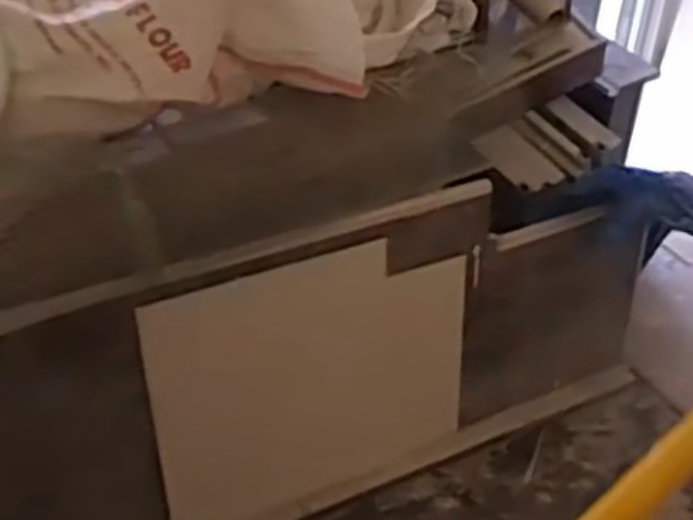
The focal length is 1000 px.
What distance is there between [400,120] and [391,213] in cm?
25.2

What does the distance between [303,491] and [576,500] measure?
0.506 m

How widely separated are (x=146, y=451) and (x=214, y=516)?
0.189 m

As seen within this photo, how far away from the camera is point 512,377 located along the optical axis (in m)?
1.830

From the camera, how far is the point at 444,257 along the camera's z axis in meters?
1.620

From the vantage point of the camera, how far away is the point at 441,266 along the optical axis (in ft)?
5.359

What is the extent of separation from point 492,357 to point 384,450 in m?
0.253

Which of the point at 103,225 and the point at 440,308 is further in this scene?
the point at 440,308

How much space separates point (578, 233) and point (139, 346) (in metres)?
0.760

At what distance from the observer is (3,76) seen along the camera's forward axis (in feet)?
4.334

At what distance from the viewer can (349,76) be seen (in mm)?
1384

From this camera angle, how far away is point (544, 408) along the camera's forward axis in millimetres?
1872

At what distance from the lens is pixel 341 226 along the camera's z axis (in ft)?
4.941

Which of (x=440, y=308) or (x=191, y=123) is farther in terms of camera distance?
(x=440, y=308)

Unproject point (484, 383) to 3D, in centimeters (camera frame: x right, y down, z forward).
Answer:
(25.8, 22.7, 182.2)

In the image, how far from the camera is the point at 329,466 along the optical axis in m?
1.757

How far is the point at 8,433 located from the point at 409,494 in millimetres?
741

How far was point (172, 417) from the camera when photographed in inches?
61.87

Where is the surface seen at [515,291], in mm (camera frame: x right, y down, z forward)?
(301, 55, 1739)

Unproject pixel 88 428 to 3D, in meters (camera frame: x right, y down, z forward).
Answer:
(-0.366, 0.242, 1.509)
